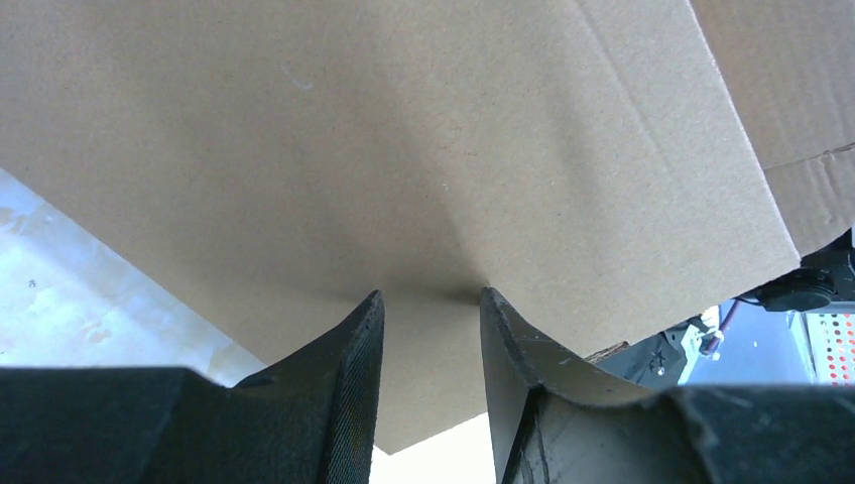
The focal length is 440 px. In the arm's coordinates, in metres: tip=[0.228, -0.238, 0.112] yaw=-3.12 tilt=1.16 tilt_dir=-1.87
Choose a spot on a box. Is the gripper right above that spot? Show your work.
Box: pixel (583, 153)
Where the gripper would land: (423, 299)
Gap right in the picture ≈ 0.020 m
Gap up in the picture ≈ 0.043 m
Picture right, in the arm's axes = (cos(yaw), sin(yaw)) = (cos(-3.12), sin(-3.12)) = (-1.000, -0.022)
Picture up, in the arm's axes = (-sin(yaw), cos(yaw)) = (0.022, -1.000)
Move = gap right × picture right + gap up × picture up = 0.020 × (-1.000, -0.022) + 0.043 × (0.022, -1.000) = (-0.019, -0.043) m
Goal = tip + move = (0.228, -0.238) + (-0.019, -0.043) = (0.209, -0.281) m
Distance to move = √((-0.019)² + (-0.043)²) = 0.047 m
Lined up (within 0.02 m)? 0.047 ≥ 0.02, so no
